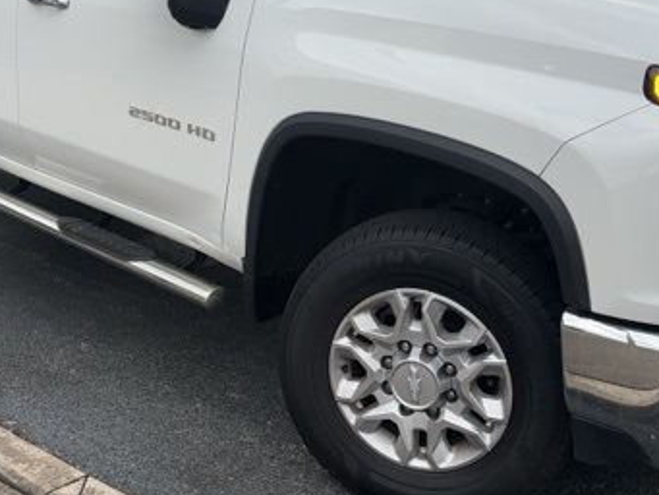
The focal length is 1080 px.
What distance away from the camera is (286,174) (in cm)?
313

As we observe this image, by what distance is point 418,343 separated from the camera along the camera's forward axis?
284 cm

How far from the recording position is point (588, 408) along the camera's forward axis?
255 centimetres

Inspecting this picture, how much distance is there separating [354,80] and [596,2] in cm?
65

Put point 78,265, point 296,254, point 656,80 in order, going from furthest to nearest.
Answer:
point 78,265 > point 296,254 > point 656,80

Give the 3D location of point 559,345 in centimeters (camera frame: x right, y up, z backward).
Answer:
(56, -23, -263)

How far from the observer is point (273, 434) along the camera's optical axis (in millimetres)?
3505

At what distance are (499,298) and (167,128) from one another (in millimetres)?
1279

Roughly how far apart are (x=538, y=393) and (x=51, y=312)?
2384 mm

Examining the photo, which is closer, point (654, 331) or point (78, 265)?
point (654, 331)

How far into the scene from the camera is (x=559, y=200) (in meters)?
2.46

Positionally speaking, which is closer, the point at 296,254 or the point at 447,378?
the point at 447,378

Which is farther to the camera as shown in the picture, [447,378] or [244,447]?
[244,447]

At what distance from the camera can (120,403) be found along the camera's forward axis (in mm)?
3663

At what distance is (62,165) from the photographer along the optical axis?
12.9 ft

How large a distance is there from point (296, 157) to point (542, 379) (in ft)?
3.10

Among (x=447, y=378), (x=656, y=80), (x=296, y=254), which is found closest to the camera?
(x=656, y=80)

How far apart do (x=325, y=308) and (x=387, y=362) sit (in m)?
0.22

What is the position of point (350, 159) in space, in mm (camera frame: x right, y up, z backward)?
(62, 257, -3134)

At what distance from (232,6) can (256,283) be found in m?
0.82

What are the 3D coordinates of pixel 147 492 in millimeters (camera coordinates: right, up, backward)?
(-519, -695, -3137)

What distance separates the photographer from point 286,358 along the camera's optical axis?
309 centimetres

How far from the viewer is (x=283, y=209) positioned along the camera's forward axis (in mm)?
3194
